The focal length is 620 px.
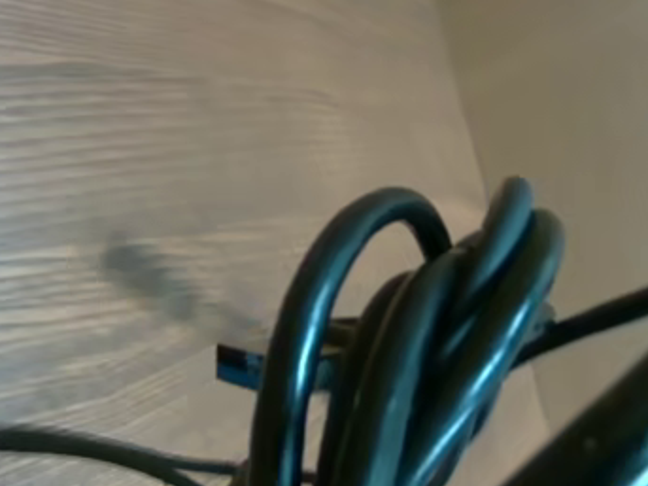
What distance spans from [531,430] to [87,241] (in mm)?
661

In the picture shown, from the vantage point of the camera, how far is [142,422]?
1.219ft

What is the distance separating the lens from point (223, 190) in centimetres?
47.7

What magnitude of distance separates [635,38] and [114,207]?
664 mm

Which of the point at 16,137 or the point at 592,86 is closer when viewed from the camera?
the point at 16,137

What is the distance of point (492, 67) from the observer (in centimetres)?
86.3

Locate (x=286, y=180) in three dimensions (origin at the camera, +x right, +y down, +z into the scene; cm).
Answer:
(-3.3, -5.4, 54.0)

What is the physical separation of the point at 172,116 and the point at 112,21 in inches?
2.94

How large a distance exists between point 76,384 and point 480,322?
312 millimetres

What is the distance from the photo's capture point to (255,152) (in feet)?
1.698

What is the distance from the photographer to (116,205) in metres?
0.397

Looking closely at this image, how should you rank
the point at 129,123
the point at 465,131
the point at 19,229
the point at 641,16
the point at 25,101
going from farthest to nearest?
the point at 465,131 → the point at 641,16 → the point at 129,123 → the point at 25,101 → the point at 19,229

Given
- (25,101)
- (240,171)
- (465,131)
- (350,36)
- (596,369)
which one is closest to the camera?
(25,101)

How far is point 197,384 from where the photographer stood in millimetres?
411

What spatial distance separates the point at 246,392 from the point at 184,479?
0.080 m

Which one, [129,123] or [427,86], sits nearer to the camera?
[129,123]

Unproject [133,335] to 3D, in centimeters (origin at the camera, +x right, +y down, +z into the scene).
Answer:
(-12.1, 5.9, 38.2)

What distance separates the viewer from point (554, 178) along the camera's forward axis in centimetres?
82.8

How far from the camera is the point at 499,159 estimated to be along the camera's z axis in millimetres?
869

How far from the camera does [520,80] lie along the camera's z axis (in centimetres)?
84.2

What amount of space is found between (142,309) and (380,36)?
1.607 ft

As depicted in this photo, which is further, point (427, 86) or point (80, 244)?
point (427, 86)

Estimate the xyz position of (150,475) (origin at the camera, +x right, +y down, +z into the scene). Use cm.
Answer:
(-10.7, 14.3, 36.7)
